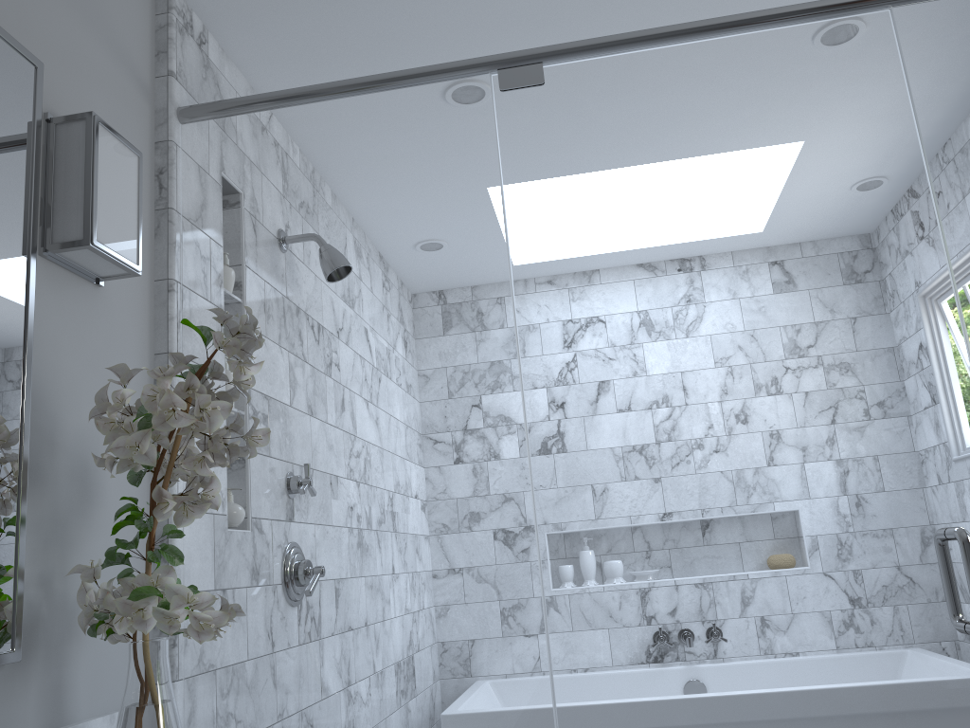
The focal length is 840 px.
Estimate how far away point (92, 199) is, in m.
1.475
